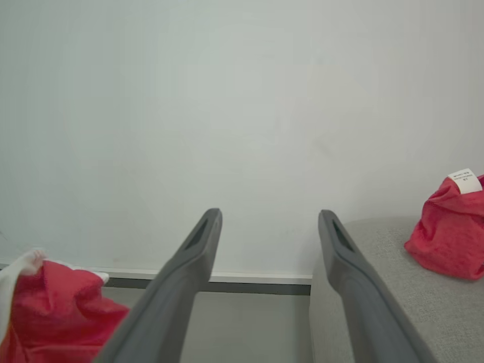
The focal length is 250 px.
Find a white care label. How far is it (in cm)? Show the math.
Pixel: (468, 183)
Endpoints: (458, 171), (473, 191)
Apparent size = sqrt((473 - 458)^2 + (191 - 171)^2) = 25 px
True size: about 2.7 cm
Distance = focal length * true size / apparent size = 250 * 2.7 / 25 = 27.0 cm
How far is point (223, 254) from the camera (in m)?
0.665
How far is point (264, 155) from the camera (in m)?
0.541
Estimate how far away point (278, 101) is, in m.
0.492
